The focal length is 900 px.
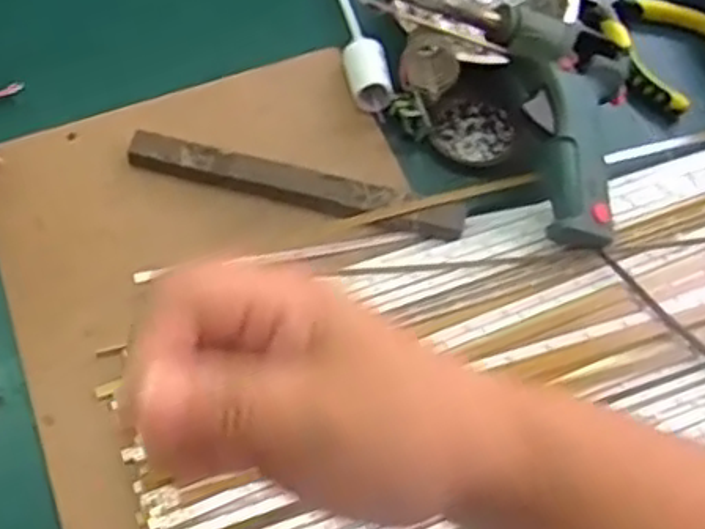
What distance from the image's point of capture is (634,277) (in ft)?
1.846

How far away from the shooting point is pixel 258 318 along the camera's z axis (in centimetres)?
25.4

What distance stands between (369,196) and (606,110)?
165 mm

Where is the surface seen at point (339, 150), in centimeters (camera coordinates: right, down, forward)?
(-1.1, -7.7, 59.4)

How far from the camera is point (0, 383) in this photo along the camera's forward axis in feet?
1.676

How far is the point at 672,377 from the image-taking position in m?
0.555

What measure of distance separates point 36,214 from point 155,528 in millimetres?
207

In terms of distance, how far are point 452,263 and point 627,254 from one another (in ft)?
0.339

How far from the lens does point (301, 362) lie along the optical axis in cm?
25.2

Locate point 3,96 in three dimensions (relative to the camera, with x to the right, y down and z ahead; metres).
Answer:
(-0.242, -0.115, 0.588)

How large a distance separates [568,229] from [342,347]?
321 mm

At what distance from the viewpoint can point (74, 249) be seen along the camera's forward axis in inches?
21.38

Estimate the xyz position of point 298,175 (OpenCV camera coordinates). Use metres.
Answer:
(-0.037, -0.057, 0.568)

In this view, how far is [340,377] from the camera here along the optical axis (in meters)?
0.253

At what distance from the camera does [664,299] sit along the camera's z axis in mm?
563

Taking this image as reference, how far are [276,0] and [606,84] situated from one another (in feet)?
0.795

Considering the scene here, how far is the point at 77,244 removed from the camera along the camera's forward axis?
1.786 feet

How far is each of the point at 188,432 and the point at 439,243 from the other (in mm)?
344
